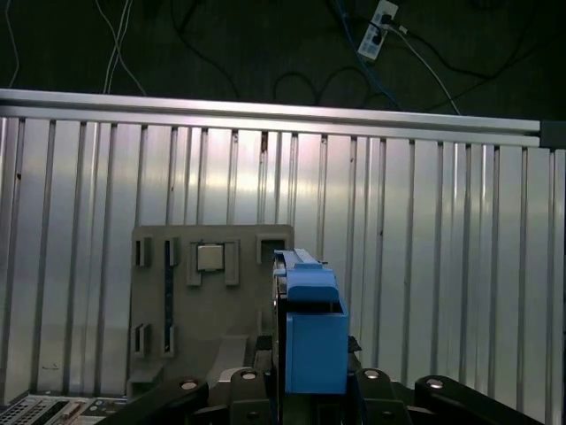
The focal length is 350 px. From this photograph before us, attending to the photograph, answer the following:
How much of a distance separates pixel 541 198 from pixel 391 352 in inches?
11.75

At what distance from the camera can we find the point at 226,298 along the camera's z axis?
450 mm

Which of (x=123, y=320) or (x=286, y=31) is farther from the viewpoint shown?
(x=286, y=31)

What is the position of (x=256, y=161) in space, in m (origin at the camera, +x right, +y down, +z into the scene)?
(-0.033, -0.073, 0.468)

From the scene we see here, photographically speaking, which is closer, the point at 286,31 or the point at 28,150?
the point at 28,150

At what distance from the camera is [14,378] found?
44.3 cm

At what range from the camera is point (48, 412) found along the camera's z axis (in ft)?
1.299

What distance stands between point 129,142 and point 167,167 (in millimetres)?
61

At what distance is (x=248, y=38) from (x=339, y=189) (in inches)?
42.25

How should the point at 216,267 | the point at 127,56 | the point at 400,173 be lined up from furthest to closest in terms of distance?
the point at 127,56
the point at 400,173
the point at 216,267

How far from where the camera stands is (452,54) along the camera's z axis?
1361mm

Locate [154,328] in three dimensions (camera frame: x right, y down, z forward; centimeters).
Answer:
(-16.1, 14.1, 44.3)

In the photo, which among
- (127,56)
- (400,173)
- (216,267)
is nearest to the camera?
(216,267)

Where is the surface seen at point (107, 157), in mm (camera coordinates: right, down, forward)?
(-229, -78, 461)

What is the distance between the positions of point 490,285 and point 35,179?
62.3 cm

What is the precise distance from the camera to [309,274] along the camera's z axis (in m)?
0.124

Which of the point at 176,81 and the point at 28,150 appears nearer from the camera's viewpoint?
the point at 28,150

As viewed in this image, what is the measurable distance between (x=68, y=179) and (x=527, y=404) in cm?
68.2

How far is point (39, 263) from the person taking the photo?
45.1 centimetres

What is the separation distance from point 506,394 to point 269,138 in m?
0.469

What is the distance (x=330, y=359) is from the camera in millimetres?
114

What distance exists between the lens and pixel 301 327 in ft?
0.374

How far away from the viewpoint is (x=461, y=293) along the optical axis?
0.471m
